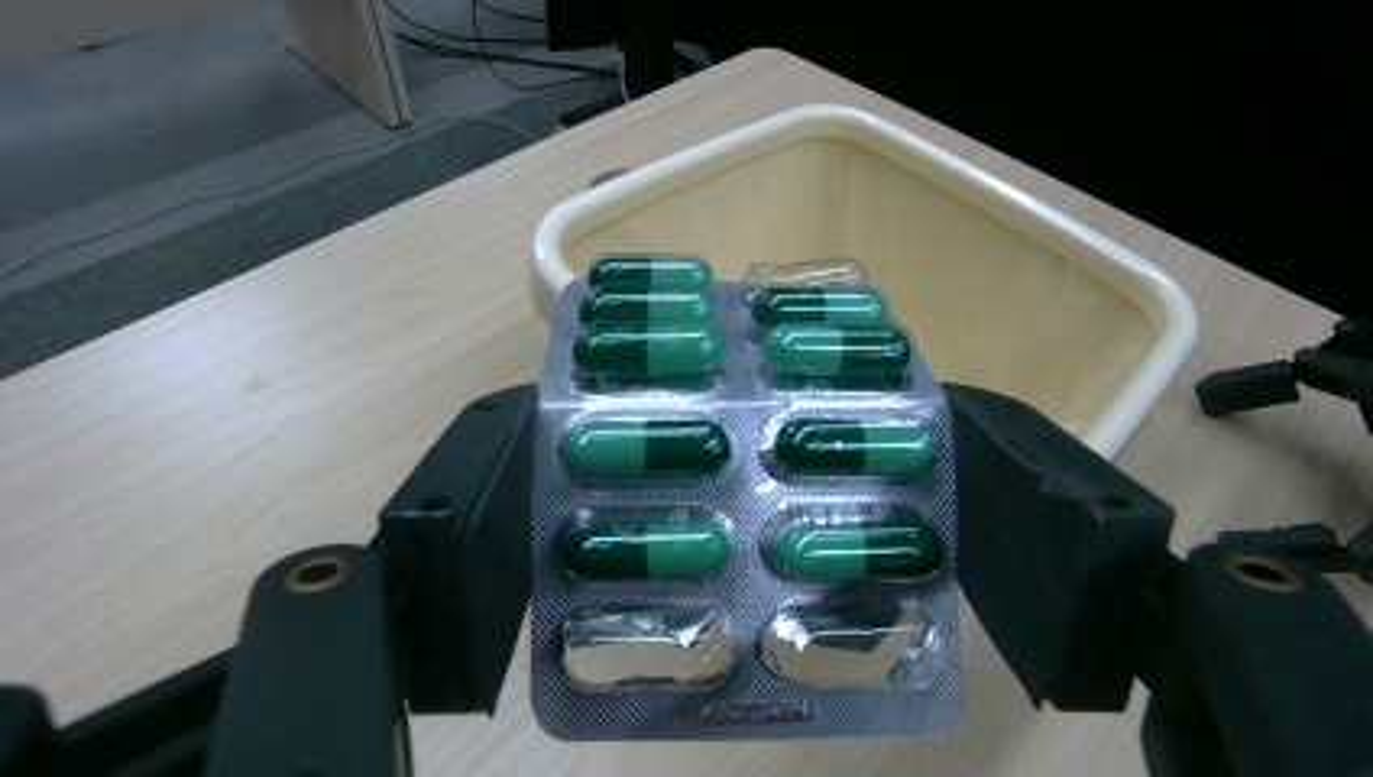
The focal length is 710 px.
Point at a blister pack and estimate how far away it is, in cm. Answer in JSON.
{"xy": [746, 532], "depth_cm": 8.8}
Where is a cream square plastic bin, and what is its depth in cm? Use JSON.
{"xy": [1047, 318], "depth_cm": 25.2}
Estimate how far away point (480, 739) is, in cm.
25.7
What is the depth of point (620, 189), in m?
0.22
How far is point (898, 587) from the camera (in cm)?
8.7
